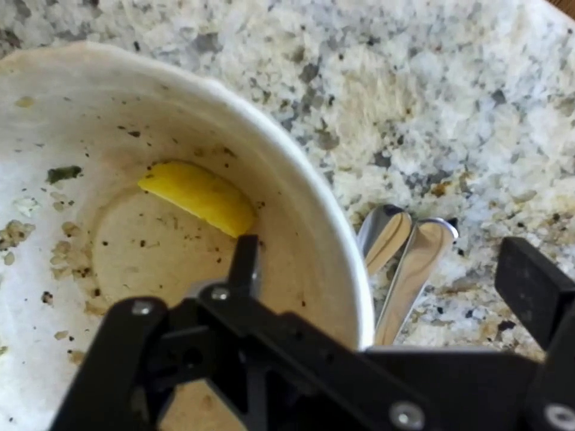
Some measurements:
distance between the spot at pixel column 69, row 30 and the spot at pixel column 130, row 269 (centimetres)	12.1
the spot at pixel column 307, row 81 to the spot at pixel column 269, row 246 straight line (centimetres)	8.1
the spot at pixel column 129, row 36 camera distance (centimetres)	20.6
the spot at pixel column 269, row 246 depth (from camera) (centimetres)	21.9
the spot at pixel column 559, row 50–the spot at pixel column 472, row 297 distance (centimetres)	11.6
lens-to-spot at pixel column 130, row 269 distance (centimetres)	23.6
